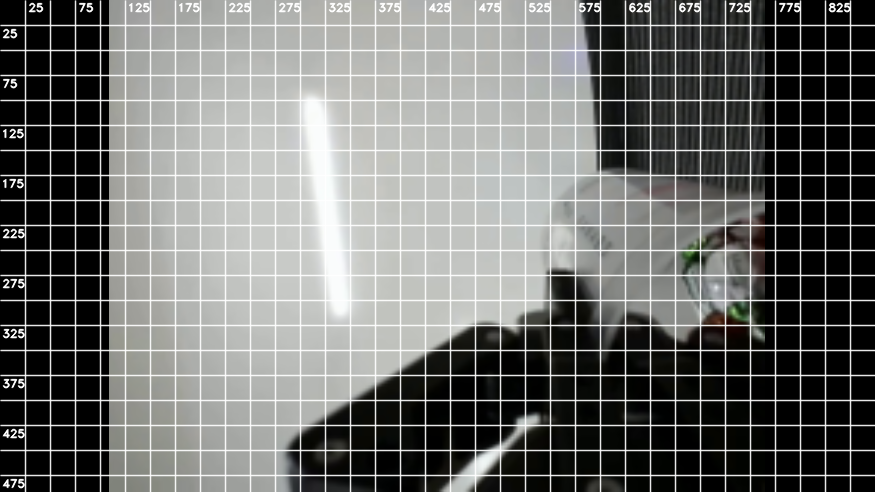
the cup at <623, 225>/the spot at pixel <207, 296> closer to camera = the cup at <623, 225>
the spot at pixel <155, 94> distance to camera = 33.6 inches
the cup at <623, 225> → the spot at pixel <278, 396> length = 41.5 inches
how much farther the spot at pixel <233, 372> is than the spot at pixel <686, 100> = 22.4 inches
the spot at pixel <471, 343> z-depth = 4.6 inches
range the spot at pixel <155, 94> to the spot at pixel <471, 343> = 35.7 inches
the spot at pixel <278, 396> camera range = 42.3 inches
